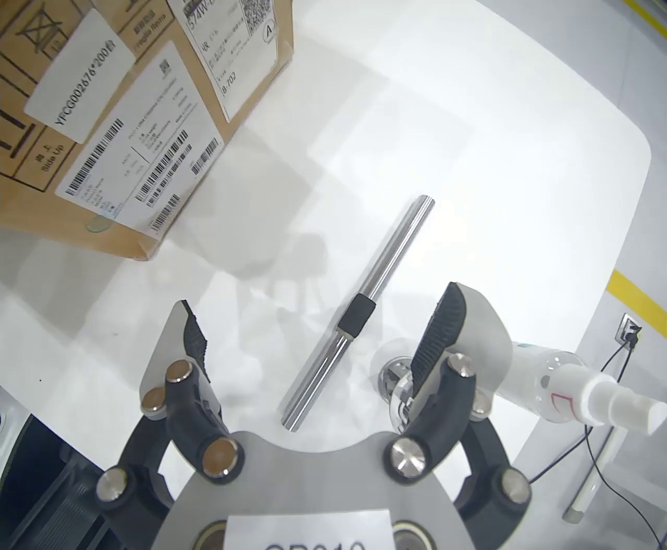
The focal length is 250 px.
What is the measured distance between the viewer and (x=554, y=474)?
2.588ft

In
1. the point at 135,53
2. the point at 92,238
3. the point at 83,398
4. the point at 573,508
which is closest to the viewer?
the point at 135,53

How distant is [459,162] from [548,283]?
0.463 ft

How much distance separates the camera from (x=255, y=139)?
0.735ft

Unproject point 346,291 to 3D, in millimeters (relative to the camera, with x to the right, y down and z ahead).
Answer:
(15, 11, 222)

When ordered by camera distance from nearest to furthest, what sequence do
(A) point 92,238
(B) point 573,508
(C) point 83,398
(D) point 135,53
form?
(D) point 135,53 < (A) point 92,238 < (C) point 83,398 < (B) point 573,508

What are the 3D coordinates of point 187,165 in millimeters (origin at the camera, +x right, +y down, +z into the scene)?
(-111, -90, 191)

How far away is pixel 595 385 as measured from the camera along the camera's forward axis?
109 millimetres

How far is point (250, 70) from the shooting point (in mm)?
187

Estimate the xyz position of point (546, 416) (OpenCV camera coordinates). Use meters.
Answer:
(0.115, 0.071, 0.128)

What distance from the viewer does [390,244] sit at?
222mm

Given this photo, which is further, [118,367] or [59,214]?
[118,367]

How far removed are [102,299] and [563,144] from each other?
1.532 ft

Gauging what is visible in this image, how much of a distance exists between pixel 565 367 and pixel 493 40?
330 millimetres

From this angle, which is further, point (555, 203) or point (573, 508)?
point (573, 508)

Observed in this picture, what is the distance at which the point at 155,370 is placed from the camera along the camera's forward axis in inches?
3.25

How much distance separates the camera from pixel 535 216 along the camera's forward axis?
0.233 meters

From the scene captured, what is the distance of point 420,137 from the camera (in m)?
0.231

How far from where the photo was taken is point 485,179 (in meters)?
0.232

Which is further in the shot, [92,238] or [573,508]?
[573,508]

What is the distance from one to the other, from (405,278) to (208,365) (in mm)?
185

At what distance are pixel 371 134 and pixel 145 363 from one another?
28.4 cm

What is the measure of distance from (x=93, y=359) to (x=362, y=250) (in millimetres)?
250
